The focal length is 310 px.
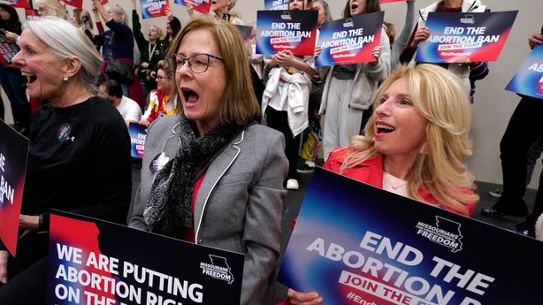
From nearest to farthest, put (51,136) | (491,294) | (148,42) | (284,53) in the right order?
(491,294) < (51,136) < (284,53) < (148,42)

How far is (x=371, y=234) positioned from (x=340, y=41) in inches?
84.5

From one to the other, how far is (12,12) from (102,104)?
5376 millimetres

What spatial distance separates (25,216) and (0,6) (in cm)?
561

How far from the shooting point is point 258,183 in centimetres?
116

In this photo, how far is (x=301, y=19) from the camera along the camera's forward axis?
276 cm

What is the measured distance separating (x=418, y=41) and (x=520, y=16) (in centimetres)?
247

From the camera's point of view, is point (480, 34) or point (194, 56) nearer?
point (194, 56)

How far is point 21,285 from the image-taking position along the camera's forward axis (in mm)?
1206

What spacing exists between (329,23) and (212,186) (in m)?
2.11

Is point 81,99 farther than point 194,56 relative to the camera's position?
Yes

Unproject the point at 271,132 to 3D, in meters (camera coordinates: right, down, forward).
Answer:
(0.00, -0.08, 1.23)

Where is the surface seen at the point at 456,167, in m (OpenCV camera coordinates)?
(0.74, 0.06, 1.31)

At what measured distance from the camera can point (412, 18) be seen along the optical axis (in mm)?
3108

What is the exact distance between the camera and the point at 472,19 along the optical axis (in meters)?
2.41

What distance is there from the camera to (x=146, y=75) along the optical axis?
5579 millimetres

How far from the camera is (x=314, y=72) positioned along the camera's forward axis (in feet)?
10.5

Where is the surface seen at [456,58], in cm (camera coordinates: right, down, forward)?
(142, -72, 249)

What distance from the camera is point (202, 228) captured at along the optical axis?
1.14m

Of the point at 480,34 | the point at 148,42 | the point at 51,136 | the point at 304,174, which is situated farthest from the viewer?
the point at 148,42

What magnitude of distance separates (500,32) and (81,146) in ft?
9.25

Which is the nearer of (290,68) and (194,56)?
(194,56)

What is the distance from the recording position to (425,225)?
79 centimetres
